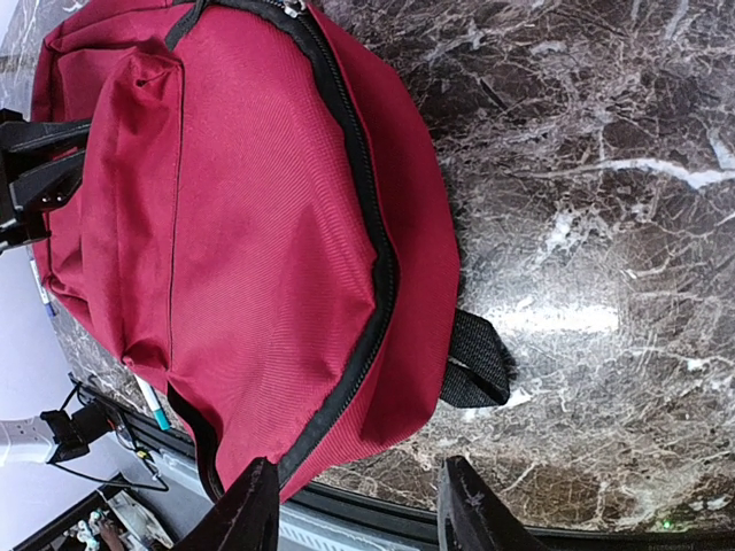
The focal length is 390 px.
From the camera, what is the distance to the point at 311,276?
129mm

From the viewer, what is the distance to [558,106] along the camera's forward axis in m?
0.135

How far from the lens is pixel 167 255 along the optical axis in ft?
0.787

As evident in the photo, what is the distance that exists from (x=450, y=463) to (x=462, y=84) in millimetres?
145

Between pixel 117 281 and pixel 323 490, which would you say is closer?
pixel 117 281

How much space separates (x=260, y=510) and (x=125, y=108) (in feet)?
0.704

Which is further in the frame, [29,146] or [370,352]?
[29,146]

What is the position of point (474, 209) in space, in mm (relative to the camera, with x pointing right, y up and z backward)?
(53, 30, -168)

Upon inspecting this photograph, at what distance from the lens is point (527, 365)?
0.179 m

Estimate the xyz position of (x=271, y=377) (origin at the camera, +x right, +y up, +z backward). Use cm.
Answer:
(-3.1, -3.6, -13.7)

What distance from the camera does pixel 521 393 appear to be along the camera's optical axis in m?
0.185

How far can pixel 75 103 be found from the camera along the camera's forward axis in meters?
0.245

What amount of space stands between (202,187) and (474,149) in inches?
5.36

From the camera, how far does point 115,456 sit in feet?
2.316

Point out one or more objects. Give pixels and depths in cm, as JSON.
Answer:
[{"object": "bag", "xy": [254, 230], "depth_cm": 17.4}]

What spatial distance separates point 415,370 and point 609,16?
167 mm

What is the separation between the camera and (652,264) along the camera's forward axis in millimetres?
134

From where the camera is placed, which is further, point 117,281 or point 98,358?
point 98,358
